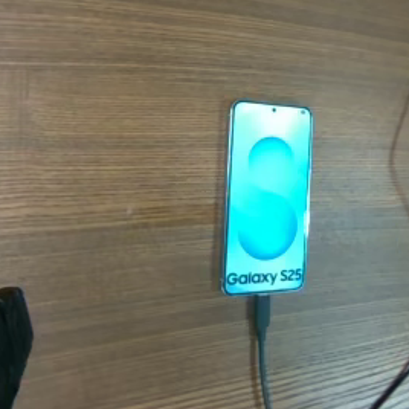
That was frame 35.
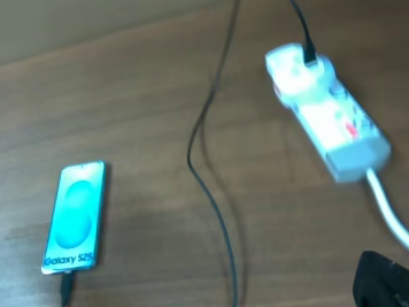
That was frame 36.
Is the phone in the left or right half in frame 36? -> left
